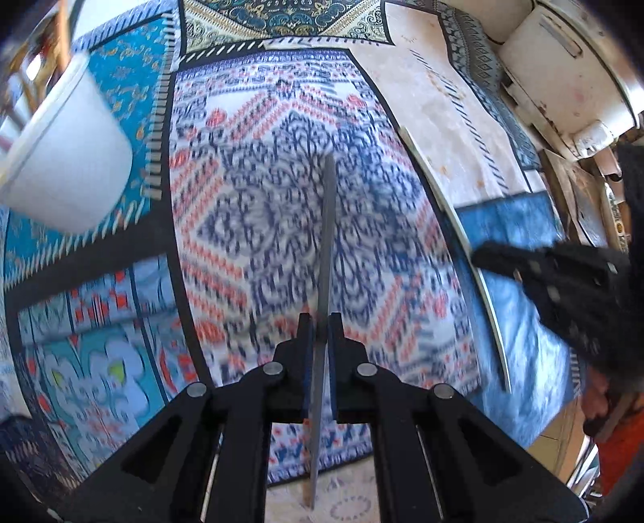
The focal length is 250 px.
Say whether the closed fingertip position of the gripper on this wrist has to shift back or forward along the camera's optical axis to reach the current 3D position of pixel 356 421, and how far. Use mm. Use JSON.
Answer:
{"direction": "back", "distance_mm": 65}

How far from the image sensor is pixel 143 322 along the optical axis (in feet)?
0.36

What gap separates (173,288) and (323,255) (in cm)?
8.6

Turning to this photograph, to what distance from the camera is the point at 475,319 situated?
148mm

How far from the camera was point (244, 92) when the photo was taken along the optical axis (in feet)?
0.50

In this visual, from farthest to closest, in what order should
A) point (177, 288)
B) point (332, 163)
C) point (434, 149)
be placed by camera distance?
point (434, 149), point (332, 163), point (177, 288)

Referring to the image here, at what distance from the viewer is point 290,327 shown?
0.13 m

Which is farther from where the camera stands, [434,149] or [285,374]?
[434,149]

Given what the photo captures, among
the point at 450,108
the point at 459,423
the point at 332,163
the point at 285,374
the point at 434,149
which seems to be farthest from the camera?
the point at 450,108

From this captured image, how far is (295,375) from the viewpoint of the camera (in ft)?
0.25

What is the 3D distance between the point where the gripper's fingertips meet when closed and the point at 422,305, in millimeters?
63

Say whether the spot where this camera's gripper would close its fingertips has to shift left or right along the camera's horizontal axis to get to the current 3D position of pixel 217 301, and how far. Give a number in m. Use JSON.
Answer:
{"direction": "left", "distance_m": 0.055}

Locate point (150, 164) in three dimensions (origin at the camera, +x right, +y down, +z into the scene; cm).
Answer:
(-11.4, -6.3, 12.6)

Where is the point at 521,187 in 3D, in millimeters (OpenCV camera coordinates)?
(211, -77, 191)

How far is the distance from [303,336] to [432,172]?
0.485 ft

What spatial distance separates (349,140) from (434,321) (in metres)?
0.13

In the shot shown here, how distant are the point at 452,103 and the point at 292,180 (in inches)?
8.00

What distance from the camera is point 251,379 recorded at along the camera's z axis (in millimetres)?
72

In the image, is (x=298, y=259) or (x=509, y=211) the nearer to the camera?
(x=298, y=259)

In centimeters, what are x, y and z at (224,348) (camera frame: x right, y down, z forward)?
(-5.1, 4.7, 11.6)

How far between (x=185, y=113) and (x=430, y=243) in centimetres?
19.8

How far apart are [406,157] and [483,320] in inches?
5.26

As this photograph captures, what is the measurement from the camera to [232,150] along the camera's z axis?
0.14 metres

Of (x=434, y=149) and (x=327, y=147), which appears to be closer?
(x=327, y=147)

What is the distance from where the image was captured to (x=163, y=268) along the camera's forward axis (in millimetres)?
117

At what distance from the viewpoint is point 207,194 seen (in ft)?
0.43

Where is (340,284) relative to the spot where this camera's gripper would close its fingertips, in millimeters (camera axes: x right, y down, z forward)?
(10, -21, 5)
